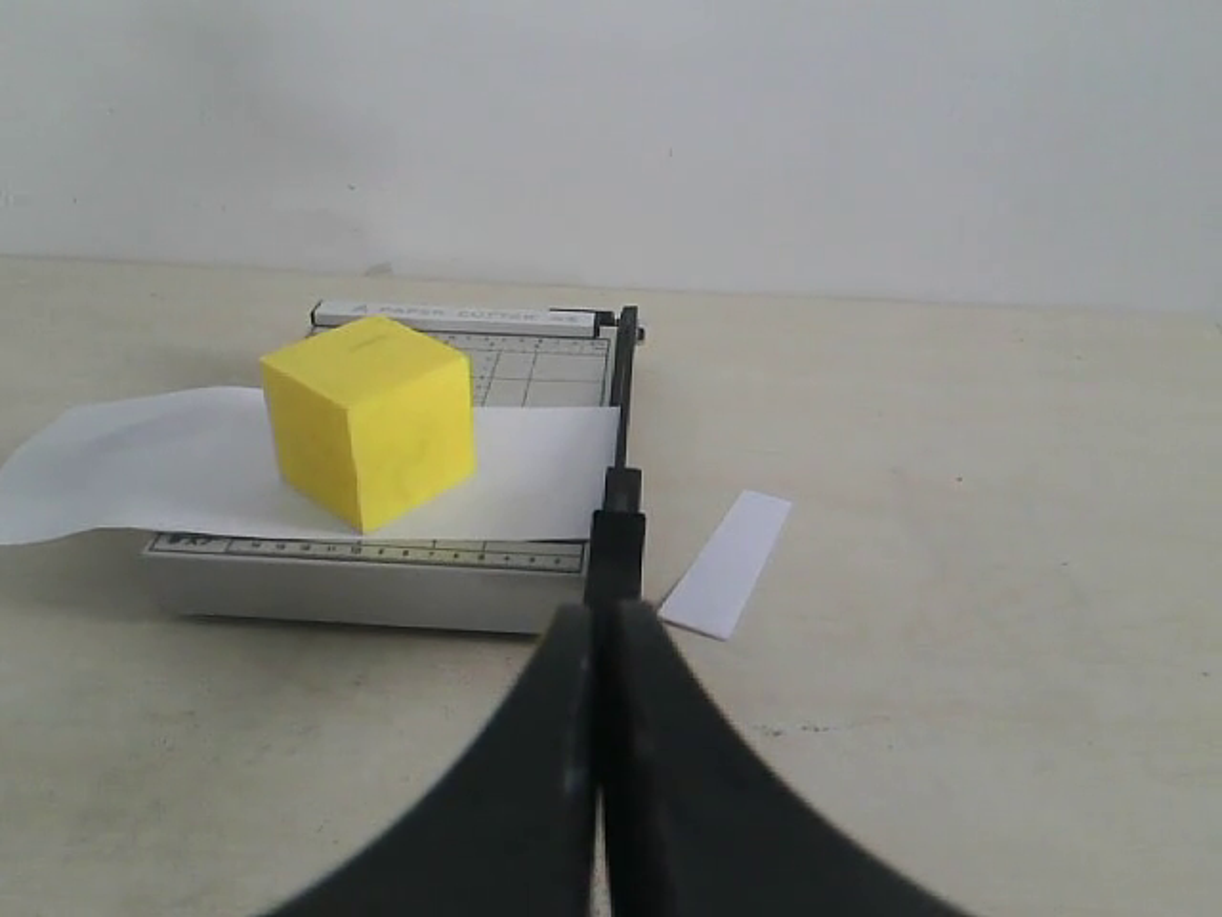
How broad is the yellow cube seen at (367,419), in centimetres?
Around 8.7 cm
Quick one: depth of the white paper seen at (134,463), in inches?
Around 16.6 in
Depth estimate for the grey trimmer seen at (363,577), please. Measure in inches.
Around 14.7 in
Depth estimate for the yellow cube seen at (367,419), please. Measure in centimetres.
Around 36.1 cm
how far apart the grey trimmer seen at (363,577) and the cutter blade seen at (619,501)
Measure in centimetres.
Around 10.7 cm
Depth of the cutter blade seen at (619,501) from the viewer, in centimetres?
Around 35.7 cm
